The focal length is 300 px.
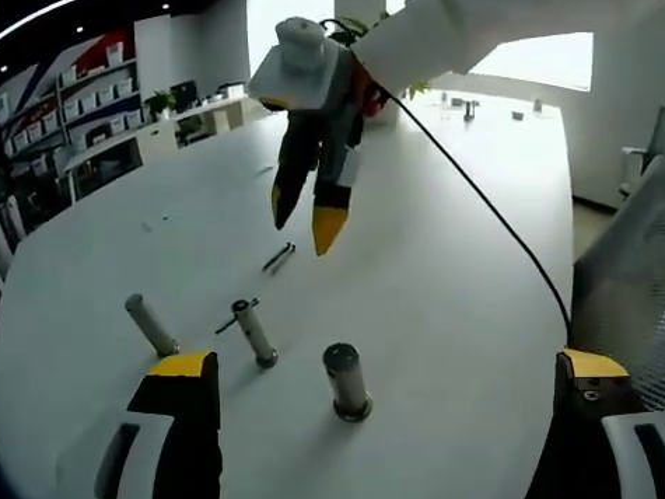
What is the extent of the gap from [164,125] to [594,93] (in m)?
3.69

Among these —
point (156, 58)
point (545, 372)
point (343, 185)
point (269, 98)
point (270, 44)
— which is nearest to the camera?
point (545, 372)

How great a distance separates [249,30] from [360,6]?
6.762ft

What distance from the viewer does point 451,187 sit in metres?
0.44

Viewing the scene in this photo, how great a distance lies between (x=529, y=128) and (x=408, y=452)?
1028 mm

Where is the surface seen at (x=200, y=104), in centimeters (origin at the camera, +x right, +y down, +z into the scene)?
(-169.1, -170.9, 308.0)

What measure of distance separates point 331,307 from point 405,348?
79 millimetres

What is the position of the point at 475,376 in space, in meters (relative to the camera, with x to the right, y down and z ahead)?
(0.101, 0.097, 0.187)

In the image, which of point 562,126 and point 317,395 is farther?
point 562,126

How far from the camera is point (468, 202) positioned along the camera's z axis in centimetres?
39.6

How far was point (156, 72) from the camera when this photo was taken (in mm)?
3754

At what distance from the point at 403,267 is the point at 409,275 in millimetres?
15

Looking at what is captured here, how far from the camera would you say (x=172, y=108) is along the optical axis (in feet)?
9.00

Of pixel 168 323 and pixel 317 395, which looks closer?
pixel 317 395

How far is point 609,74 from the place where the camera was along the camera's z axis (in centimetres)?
111.3

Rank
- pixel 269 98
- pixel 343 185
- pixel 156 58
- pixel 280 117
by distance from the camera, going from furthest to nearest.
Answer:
pixel 156 58
pixel 280 117
pixel 343 185
pixel 269 98

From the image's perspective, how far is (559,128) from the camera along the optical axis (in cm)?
78.9

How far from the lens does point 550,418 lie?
14.0cm

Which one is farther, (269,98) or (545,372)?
(269,98)

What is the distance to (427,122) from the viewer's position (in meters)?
0.84

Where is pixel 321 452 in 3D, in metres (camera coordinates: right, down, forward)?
(-0.013, 0.132, 0.161)

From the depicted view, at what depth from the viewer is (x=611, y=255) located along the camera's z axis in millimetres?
199

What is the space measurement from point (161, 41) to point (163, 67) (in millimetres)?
509
